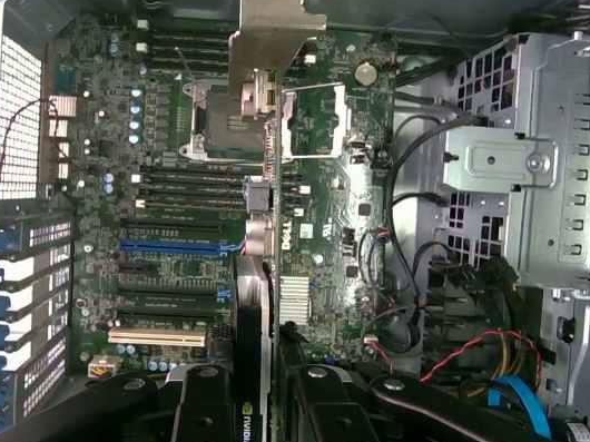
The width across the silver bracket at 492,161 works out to 1.9 in.
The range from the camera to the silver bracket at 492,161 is 12.8 in.
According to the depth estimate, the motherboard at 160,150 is 15.5 in from the camera.
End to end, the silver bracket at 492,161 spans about 3.3 in.
